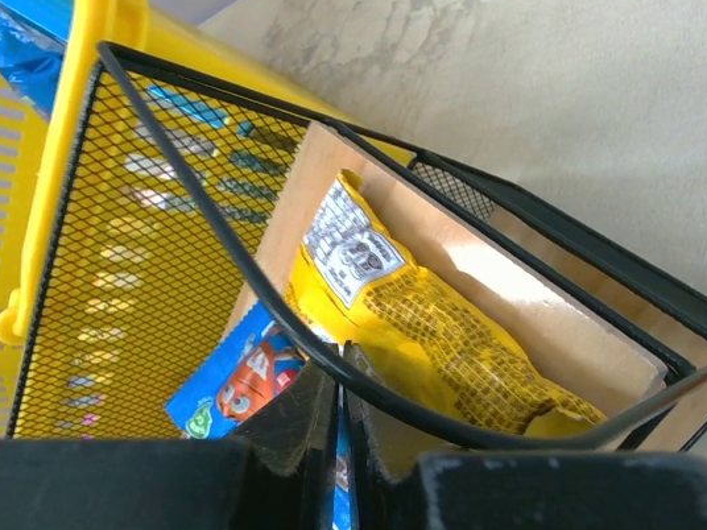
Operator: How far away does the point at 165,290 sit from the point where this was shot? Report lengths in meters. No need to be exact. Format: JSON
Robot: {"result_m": 0.27}
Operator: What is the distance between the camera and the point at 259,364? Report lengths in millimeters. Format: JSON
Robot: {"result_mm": 190}
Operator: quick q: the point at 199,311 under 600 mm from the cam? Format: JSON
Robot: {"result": true}
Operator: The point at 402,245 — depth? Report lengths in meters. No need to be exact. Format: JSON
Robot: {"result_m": 0.17}
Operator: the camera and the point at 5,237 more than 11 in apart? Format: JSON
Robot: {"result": true}
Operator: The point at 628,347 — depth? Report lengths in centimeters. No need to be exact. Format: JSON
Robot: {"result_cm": 12}
